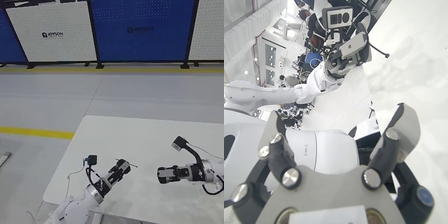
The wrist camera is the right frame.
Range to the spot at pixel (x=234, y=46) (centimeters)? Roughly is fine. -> 397 cm
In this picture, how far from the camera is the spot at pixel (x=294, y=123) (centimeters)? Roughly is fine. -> 516 cm
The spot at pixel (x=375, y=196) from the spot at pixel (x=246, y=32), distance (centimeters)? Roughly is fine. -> 639 cm
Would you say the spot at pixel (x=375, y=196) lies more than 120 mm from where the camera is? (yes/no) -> no
